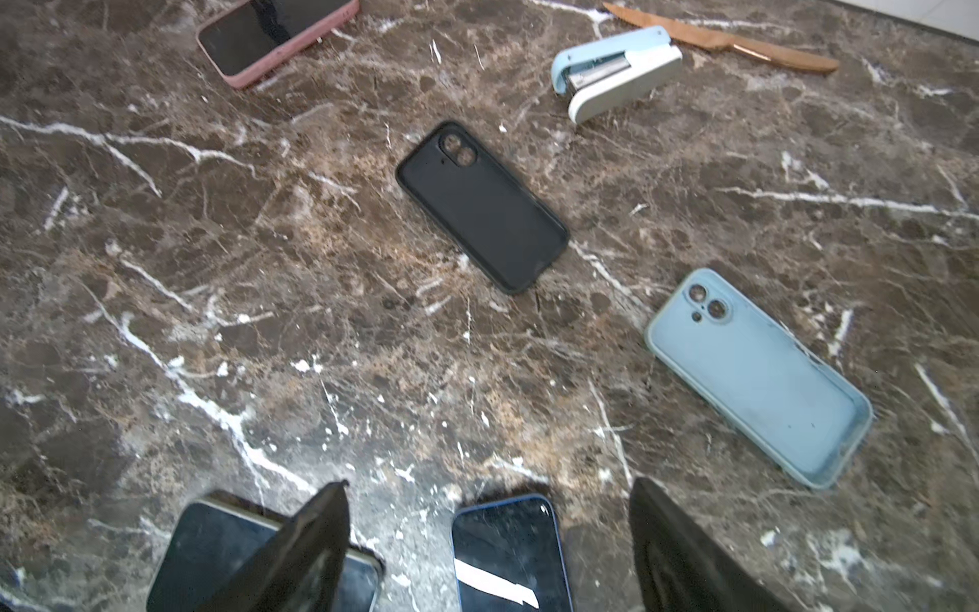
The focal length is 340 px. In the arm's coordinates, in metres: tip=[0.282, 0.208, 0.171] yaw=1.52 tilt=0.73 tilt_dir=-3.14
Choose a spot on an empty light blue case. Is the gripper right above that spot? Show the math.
Empty light blue case: pixel (757, 376)
Spot straight below the gripper: (497, 439)
Offset right in the image ≈ 0.190 m
Offset up in the image ≈ 0.040 m
Image right, in the arm's axes = (cos(yaw), sin(yaw)) = (cos(1.52), sin(1.52)) = (0.051, 0.999)
Image up, in the arm's axes = (-sin(yaw), cos(yaw)) = (-0.999, 0.051)
Move = offset right × image right + offset up × image up = 0.190 × (0.051, 0.999) + 0.040 × (-0.999, 0.051) = (-0.030, 0.192) m
New position = tip + move = (0.282, 0.208) + (-0.030, 0.192) = (0.252, 0.400) m
Distance to move = √((-0.030)² + 0.192²) = 0.194 m
Lined up (within 0.02 m)? 0.194 ≥ 0.02, so no
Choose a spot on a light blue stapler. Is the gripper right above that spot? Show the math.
Light blue stapler: pixel (615, 72)
Spot straight below the gripper: (497, 439)
Offset right in the image ≈ 0.104 m
Offset up in the image ≈ 0.277 m
Image right, in the arm's axes = (cos(yaw), sin(yaw)) = (cos(1.52), sin(1.52)) = (0.051, 0.999)
Image up, in the arm's axes = (-sin(yaw), cos(yaw)) = (-0.999, 0.051)
Move = offset right × image right + offset up × image up = 0.104 × (0.051, 0.999) + 0.277 × (-0.999, 0.051) = (-0.271, 0.118) m
New position = tip + move = (0.282, 0.208) + (-0.271, 0.118) = (0.011, 0.326) m
Distance to move = √((-0.271)² + 0.118²) = 0.296 m
Lined up (within 0.02 m)? 0.296 ≥ 0.02, so no
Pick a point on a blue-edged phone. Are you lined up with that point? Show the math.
Blue-edged phone: pixel (511, 556)
Spot straight below the gripper: (497, 439)
Offset right in the image ≈ 0.008 m
Offset up in the image ≈ -0.069 m
Image right, in the arm's axes = (cos(yaw), sin(yaw)) = (cos(1.52), sin(1.52)) = (0.051, 0.999)
Image up, in the arm's axes = (-sin(yaw), cos(yaw)) = (-0.999, 0.051)
Move = offset right × image right + offset up × image up = 0.008 × (0.051, 0.999) + (-0.069) × (-0.999, 0.051) = (0.069, 0.004) m
New position = tip + move = (0.282, 0.208) + (0.069, 0.004) = (0.351, 0.212) m
Distance to move = √(0.069² + 0.004²) = 0.069 m
Lined up (within 0.02 m)? 0.069 ≥ 0.02, so no
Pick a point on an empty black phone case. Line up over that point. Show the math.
Empty black phone case: pixel (482, 207)
Spot straight below the gripper: (497, 439)
Offset right in the image ≈ -0.010 m
Offset up in the image ≈ 0.172 m
Image right, in the arm's axes = (cos(yaw), sin(yaw)) = (cos(1.52), sin(1.52)) = (0.051, 0.999)
Image up, in the arm's axes = (-sin(yaw), cos(yaw)) = (-0.999, 0.051)
Move = offset right × image right + offset up × image up = -0.010 × (0.051, 0.999) + 0.172 × (-0.999, 0.051) = (-0.172, -0.001) m
New position = tip + move = (0.282, 0.208) + (-0.172, -0.001) = (0.110, 0.207) m
Distance to move = √((-0.172)² + (-0.001)²) = 0.172 m
Lined up already (within 0.02 m)? 0.172 ≥ 0.02, so no
